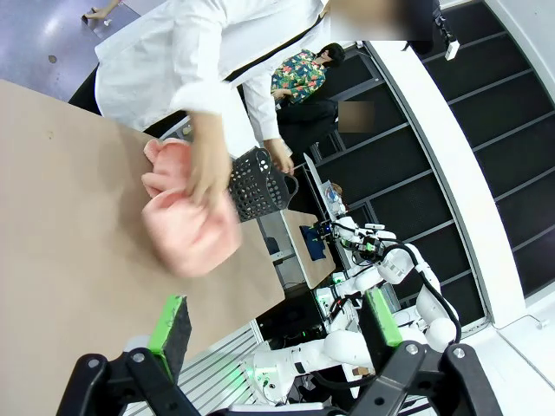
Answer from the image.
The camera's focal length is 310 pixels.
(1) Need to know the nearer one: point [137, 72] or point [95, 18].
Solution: Point [137, 72].
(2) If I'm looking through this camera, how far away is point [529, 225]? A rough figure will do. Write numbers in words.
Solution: Three hundred fifty-two centimetres.
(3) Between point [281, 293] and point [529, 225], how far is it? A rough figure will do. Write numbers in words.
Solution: Four hundred thirty-one centimetres.
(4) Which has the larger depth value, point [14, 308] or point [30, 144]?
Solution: Point [30, 144].
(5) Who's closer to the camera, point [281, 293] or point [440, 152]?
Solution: Point [281, 293].
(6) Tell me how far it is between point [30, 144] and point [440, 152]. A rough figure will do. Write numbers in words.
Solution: Four hundred sixty-nine centimetres.
